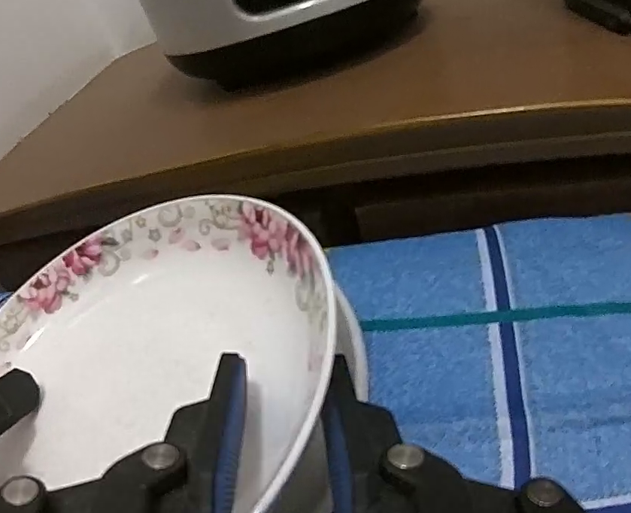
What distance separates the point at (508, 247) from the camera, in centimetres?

18.7 centimetres

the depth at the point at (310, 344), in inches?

5.1 inches

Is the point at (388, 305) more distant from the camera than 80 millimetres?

Yes

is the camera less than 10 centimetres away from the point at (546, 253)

No

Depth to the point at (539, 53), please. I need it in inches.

8.7 inches

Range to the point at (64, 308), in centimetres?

18.8 centimetres

